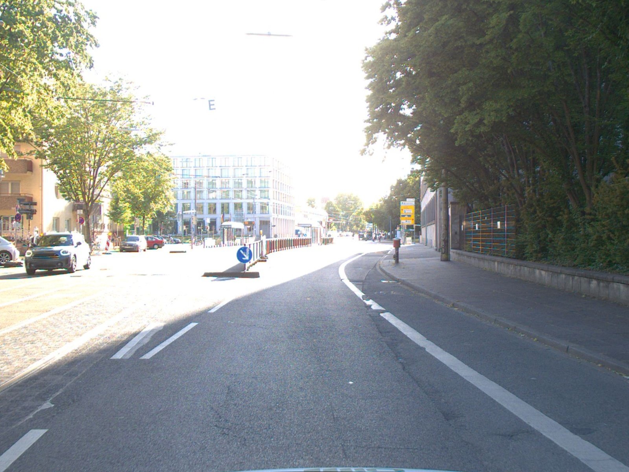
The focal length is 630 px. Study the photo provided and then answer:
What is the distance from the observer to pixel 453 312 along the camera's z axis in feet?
44.0

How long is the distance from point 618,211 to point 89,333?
1190cm

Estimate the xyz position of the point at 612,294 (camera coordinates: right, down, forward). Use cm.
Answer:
(651, 122, 1380)

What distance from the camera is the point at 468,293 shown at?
16312 millimetres

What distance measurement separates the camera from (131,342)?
9.12 m

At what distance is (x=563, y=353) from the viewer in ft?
28.9

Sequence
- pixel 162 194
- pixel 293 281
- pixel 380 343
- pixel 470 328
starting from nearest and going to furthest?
pixel 380 343 → pixel 470 328 → pixel 293 281 → pixel 162 194

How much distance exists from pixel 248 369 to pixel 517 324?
18.3 ft

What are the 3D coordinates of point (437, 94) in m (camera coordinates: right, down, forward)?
(3.13, -3.42, 16.03)

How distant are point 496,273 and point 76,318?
15.5 meters

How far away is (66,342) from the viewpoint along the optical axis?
360 inches

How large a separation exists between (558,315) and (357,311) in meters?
3.93

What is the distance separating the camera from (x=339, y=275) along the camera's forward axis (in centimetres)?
2518

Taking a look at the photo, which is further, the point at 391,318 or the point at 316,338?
the point at 391,318

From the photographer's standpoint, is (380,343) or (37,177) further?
(37,177)

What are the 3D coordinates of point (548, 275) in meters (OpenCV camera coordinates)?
(6.60, 1.05, 17.79)

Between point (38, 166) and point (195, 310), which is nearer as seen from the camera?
point (195, 310)

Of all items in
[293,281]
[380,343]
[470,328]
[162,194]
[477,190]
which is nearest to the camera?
[380,343]

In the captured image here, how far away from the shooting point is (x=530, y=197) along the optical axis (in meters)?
23.6

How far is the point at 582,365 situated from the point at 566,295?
24.3 ft

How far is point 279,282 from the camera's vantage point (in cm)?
2075

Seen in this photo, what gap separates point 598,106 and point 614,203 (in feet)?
15.6

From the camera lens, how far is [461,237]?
35915 millimetres
